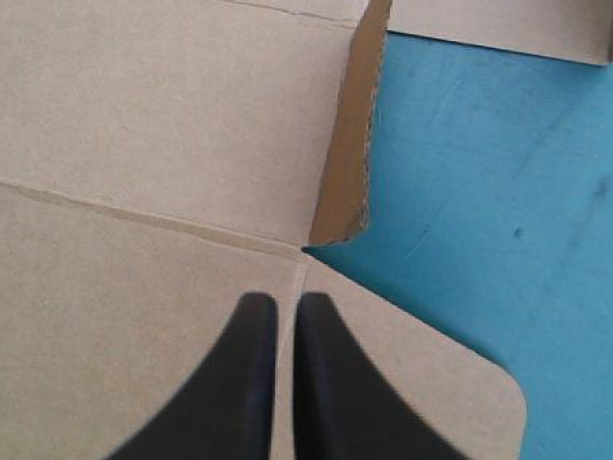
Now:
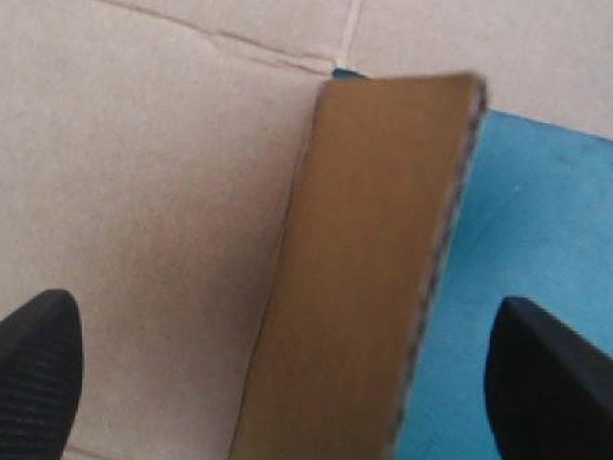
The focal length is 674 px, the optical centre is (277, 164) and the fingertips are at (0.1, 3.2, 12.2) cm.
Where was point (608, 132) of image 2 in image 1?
[502, 46]
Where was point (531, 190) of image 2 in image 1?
[467, 81]
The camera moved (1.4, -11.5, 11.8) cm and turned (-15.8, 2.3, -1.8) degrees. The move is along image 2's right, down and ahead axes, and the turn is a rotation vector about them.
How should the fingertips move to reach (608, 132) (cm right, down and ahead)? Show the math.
In image 1: (502, 46)
Lens distortion: small
With the camera's turn undone = (502, 46) rotated by (15.8, -2.3, 1.8) degrees = (498, -150)
Parallax in y = -150 − 132 = -282 px
Pixels from centre = -150 − 164 = -314 px
Depth = (focal length × move down − pixels from centre × move ahead) / parallax = (674 × (-11.5) − (-314) × 11.8) / (-282) = (-7751 − (-3705.2)) / (-282) = -4045.8 / (-282) = 14.3 cm
Right of the camera = (x − centre x) × depth / focal length = (608 − 277) × 14.3 / 674 = 7.0 cm
Down from the camera = (y − centre y) × depth / focal length = (132 − 164) × 14.3 / 674 = -0.7 cm
Offset = (right, down, depth) − fingertips = (7.0, -0.7, 14.3) − (0.1, 3.2, 12.2) = (6.9, -3.9, 2.1) cm
Would closing now pinch that exact spot? no
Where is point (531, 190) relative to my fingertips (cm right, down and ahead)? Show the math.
In image 1: (467, 81)
Lens distortion: small
With the camera's turn undone = (467, 81) rotated by (15.8, -2.3, 1.8) degrees = (457, -111)
Parallax in y = -111 − 190 = -301 px
Pixels from centre = -111 − 164 = -275 px
Depth = (focal length × move down − pixels from centre × move ahead) / parallax = (674 × (-11.5) − (-275) × 11.8) / (-301) = (-7751 − (-3245)) / (-301) = -4506 / (-301) = 15.0 cm
Right of the camera = (x − centre x) × depth / focal length = (531 − 277) × 15.0 / 674 = 5.7 cm
Down from the camera = (y − centre y) × depth / focal length = (190 − 164) × 15.0 / 674 = 0.6 cm
Offset = (right, down, depth) − fingertips = (5.7, 0.6, 15.0) − (0.1, 3.2, 12.2) = (5.6, -2.6, 2.8) cm
Would closing now pinch that exact spot? no
